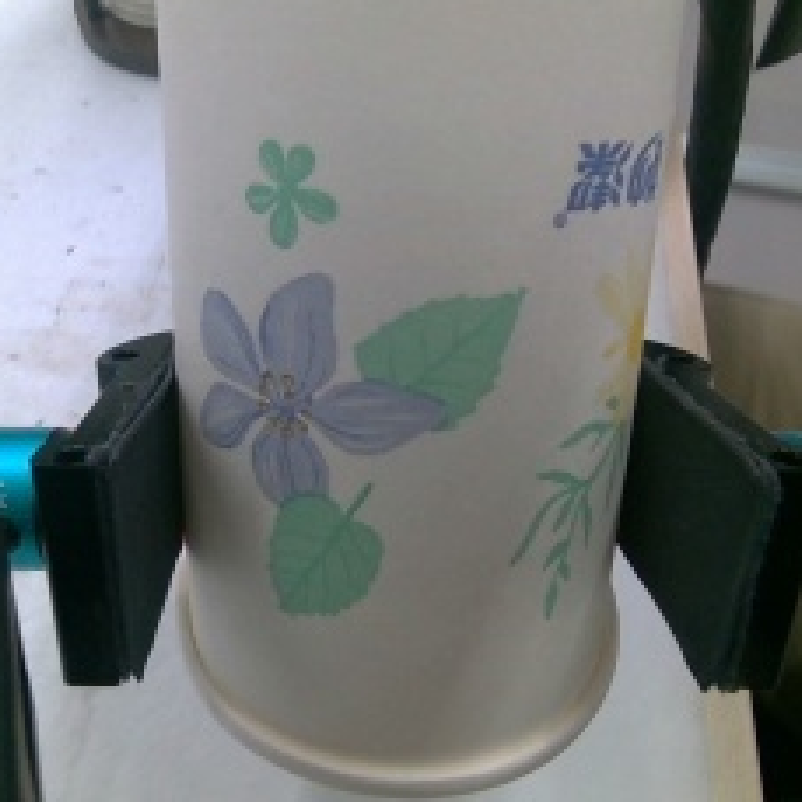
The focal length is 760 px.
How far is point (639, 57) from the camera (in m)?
0.067
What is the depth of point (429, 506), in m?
0.079
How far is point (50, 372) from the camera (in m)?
0.233
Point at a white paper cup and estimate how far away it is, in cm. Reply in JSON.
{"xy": [422, 106], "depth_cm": 6.5}
